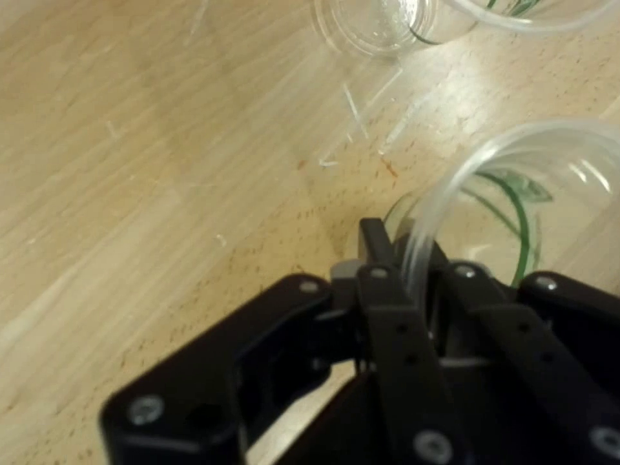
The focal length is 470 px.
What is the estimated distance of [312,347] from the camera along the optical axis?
116mm

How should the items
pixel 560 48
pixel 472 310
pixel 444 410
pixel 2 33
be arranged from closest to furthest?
1. pixel 444 410
2. pixel 472 310
3. pixel 2 33
4. pixel 560 48

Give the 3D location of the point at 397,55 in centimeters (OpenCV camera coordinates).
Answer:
(4.4, -8.9, 23.7)

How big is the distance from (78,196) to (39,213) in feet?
0.057

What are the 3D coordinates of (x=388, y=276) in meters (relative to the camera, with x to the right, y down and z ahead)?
(0.021, 0.012, 0.124)

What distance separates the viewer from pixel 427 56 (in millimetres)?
241

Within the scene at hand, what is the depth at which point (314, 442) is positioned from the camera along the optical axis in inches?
3.04

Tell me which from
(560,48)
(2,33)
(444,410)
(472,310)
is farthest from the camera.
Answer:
(560,48)

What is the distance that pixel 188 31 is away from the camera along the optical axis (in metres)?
0.218

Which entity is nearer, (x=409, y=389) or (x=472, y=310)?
(x=409, y=389)

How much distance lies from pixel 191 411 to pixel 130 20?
192mm

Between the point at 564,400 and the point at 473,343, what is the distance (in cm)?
2.9

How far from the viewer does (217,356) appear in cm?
9.3

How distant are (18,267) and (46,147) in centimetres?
5.3

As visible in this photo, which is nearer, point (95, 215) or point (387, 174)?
point (95, 215)

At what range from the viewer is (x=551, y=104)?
256mm

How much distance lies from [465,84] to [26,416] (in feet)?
0.855

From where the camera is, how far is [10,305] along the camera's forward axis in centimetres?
20.7

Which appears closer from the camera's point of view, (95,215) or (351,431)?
(351,431)

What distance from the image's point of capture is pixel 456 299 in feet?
0.372

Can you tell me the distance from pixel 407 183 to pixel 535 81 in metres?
0.092

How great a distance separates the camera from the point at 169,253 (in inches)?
8.63

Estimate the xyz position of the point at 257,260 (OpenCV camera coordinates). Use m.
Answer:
(-0.025, 0.013, 0.227)
